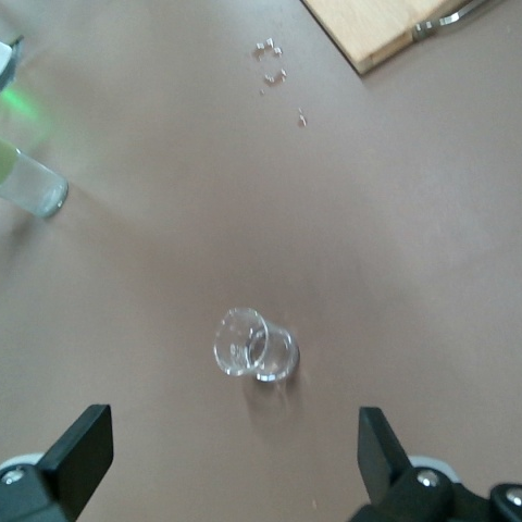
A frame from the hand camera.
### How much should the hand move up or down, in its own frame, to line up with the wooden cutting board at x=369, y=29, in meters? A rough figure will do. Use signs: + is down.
-0.27

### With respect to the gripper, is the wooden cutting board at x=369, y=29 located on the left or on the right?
right

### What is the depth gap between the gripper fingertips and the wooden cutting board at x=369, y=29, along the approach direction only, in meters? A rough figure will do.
0.30

